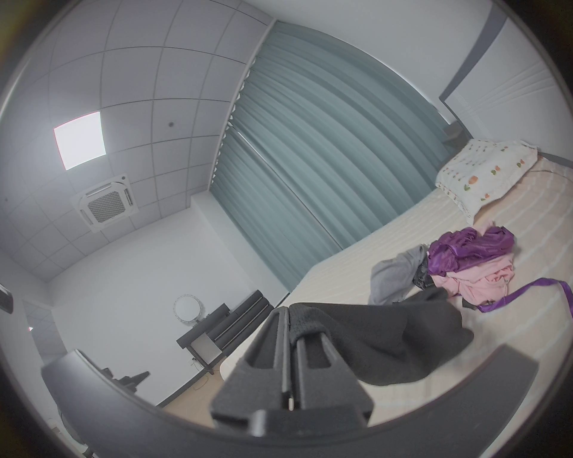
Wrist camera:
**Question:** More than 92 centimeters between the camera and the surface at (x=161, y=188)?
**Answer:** Yes.

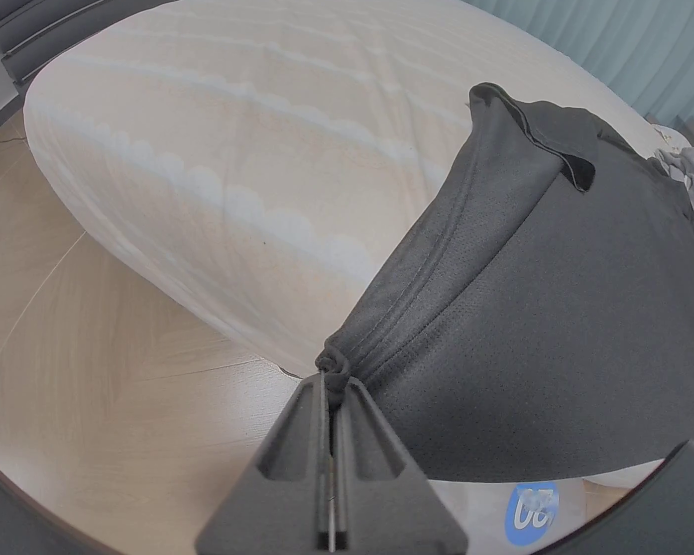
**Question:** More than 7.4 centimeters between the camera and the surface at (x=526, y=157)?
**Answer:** Yes.

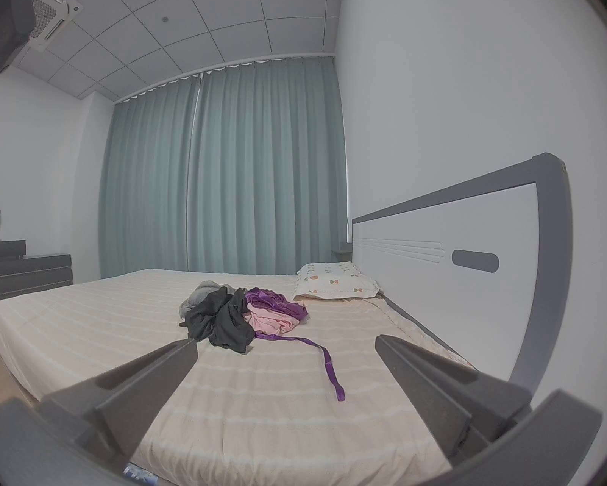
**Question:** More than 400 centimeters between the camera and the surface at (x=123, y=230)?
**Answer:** No.

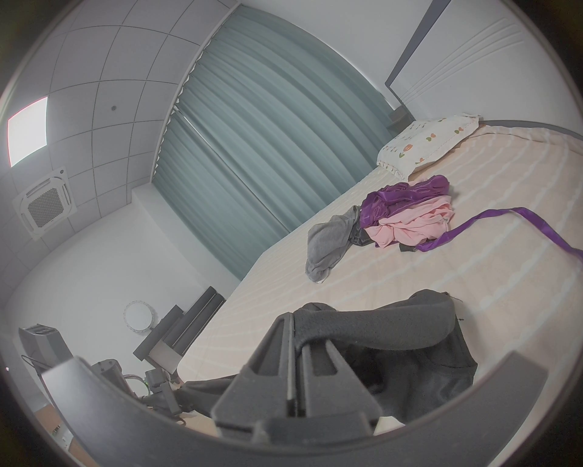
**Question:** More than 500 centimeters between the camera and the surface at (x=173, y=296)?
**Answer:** No.

